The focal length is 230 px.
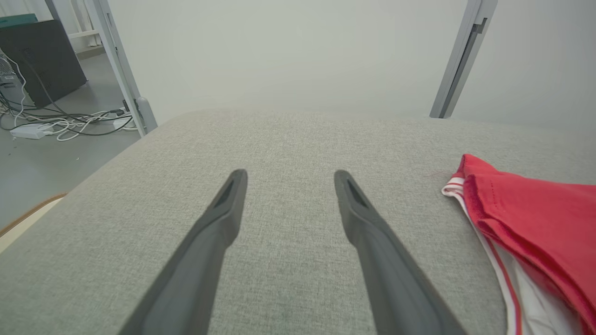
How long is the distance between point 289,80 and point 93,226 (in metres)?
0.61

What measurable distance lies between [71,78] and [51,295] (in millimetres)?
2241

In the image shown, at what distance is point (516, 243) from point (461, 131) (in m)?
0.23

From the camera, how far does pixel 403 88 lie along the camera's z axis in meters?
0.66

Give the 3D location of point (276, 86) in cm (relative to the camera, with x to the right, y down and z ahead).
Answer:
(-6.7, -22.8, 72.2)

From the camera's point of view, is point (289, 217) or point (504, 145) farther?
point (504, 145)

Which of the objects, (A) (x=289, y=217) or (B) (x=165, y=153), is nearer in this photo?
(A) (x=289, y=217)

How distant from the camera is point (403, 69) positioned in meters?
0.63

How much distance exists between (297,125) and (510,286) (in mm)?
301

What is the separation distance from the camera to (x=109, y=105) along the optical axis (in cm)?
144.5

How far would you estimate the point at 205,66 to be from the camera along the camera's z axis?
730mm

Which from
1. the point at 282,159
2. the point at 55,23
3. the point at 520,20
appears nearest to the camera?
the point at 282,159

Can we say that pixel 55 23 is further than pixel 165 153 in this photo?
Yes

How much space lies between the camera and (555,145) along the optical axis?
29.6cm

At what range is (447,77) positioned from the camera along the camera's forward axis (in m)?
0.62

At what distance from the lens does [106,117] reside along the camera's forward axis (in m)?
1.27

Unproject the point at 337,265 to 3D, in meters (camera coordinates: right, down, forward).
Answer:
(0.029, 0.079, 0.169)

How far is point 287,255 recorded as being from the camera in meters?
0.18

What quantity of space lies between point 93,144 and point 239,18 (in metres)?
1.02

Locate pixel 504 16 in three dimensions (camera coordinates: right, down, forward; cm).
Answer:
(49.1, -34.0, 52.2)

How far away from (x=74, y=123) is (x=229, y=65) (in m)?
1.26

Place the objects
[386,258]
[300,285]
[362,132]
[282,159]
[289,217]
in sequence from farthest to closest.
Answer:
[362,132] > [282,159] > [289,217] > [300,285] > [386,258]

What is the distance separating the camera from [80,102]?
152.8 centimetres
